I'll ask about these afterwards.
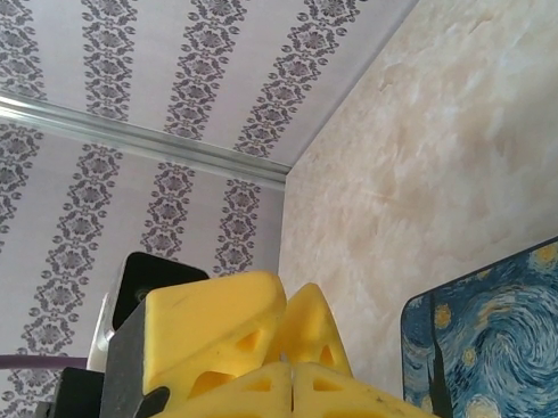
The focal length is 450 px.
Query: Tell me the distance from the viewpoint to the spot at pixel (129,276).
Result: 0.195 m.
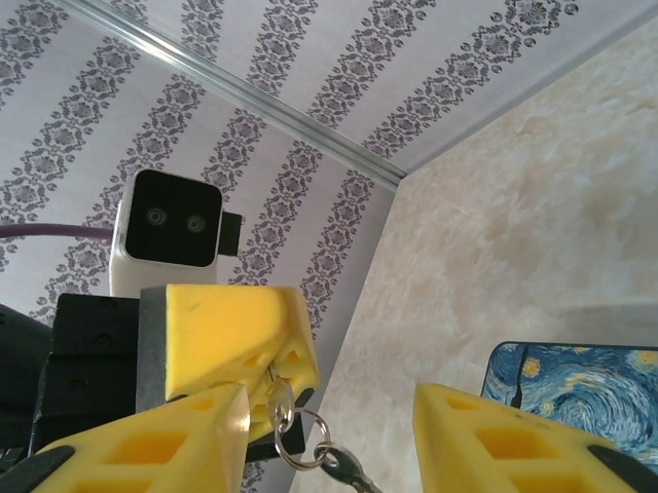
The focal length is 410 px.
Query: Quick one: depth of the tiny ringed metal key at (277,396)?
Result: 0.125 m.
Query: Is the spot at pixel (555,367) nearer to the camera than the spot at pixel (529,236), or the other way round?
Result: The spot at pixel (555,367).
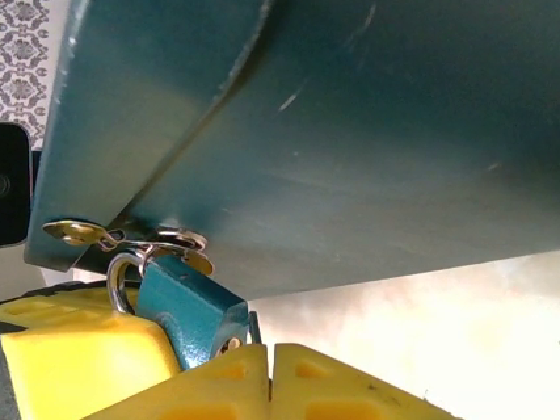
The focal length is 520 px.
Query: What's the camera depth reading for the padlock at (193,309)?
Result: 0.106 m.
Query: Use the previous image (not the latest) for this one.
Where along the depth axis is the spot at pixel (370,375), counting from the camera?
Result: 0.607 m.
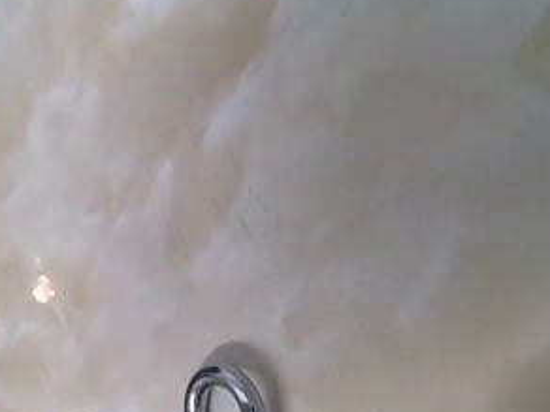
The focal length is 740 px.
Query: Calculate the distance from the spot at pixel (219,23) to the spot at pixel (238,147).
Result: 0.022 m.
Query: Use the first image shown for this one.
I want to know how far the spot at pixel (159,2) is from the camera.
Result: 0.590 m.
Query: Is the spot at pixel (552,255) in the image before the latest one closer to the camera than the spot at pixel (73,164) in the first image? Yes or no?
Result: Yes.
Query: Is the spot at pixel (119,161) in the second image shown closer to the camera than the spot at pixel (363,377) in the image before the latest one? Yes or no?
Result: No.
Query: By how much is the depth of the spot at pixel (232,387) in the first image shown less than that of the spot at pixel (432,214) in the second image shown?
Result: 0.577 m.
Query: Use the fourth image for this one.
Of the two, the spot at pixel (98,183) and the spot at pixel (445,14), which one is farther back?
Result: The spot at pixel (98,183).
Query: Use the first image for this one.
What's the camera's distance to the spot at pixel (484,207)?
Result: 0.324 m.
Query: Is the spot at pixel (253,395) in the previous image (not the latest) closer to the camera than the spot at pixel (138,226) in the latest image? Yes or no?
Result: Yes.
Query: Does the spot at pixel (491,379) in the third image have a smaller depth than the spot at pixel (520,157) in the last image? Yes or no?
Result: No.
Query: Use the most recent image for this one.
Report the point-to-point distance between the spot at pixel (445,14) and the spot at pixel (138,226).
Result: 0.070 m.
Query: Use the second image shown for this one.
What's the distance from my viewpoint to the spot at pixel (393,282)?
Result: 0.678 m.
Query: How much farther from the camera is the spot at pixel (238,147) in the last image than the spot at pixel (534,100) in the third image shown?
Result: 0.068 m.
